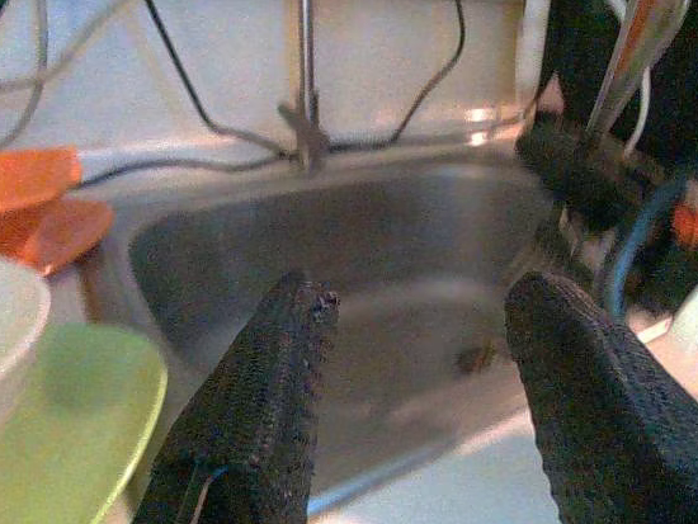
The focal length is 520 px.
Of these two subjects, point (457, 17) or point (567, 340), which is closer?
point (567, 340)

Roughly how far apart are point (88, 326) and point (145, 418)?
0.088m

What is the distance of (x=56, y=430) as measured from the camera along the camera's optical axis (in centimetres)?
20.2

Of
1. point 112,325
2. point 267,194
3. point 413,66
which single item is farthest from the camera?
point 413,66

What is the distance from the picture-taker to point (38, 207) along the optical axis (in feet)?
1.070

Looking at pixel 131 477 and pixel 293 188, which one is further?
pixel 293 188

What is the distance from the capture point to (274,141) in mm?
601

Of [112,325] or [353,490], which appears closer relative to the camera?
[353,490]

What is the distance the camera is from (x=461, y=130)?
29.42 inches

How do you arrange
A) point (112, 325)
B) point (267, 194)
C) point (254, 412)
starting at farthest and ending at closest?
1. point (267, 194)
2. point (112, 325)
3. point (254, 412)

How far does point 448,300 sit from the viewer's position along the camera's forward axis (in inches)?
25.98

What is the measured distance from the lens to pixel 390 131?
69.3 centimetres

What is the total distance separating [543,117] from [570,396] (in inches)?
25.79

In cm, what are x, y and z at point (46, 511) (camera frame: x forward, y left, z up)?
(16.9, 9.7, -8.1)

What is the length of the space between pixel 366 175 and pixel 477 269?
19.3 cm

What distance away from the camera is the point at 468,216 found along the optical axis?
2.101ft

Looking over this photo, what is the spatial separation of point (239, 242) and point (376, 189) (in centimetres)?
17.4

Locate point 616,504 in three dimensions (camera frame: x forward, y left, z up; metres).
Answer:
(0.062, -0.034, -0.030)

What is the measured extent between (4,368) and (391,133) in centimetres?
60.4

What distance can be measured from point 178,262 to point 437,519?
1.233ft

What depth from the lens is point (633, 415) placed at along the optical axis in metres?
0.061

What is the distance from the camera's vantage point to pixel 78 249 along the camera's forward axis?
0.371 m

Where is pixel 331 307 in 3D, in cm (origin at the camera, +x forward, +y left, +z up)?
(10.2, 0.3, -0.9)
